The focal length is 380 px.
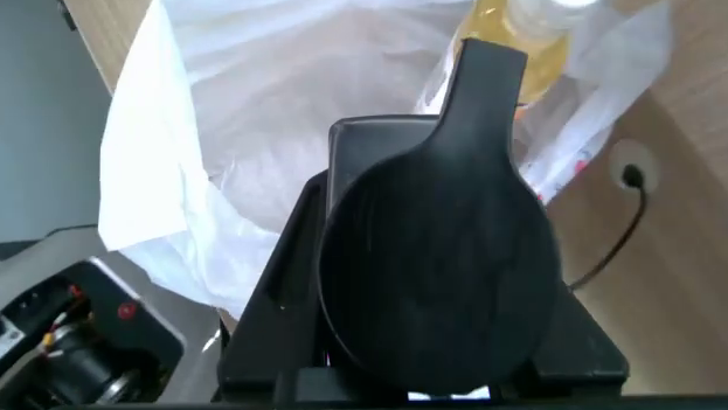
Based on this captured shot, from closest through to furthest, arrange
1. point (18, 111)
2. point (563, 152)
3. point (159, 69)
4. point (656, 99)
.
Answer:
point (159, 69)
point (563, 152)
point (656, 99)
point (18, 111)

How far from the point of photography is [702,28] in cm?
34.7

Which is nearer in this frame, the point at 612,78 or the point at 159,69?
the point at 159,69

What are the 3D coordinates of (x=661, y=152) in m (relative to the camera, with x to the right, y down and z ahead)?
(0.310, -0.055, 0.398)

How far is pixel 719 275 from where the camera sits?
371mm

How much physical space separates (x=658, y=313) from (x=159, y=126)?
43.1cm

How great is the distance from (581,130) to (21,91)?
43.65 inches

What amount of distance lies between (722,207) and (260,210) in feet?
1.504

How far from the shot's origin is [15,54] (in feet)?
2.816

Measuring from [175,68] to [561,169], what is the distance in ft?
0.864

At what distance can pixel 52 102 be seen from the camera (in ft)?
2.786

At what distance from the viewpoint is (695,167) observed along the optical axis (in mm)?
399

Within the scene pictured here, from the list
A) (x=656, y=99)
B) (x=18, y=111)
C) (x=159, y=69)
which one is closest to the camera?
(x=159, y=69)

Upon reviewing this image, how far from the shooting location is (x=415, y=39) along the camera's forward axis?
0.340 meters

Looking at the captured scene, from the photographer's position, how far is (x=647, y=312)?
34.9 cm

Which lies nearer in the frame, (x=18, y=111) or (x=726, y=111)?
(x=726, y=111)

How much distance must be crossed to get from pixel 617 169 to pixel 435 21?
23.7 cm

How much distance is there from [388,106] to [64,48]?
3.079 feet

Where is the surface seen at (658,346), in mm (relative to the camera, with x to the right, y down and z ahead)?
(263, 126, 342)

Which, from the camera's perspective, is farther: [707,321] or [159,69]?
[707,321]

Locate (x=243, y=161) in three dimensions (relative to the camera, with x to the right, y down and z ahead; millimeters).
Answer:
(-101, -36, 318)

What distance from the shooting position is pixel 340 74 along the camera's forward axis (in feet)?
1.125

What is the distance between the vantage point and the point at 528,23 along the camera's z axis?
0.193 meters
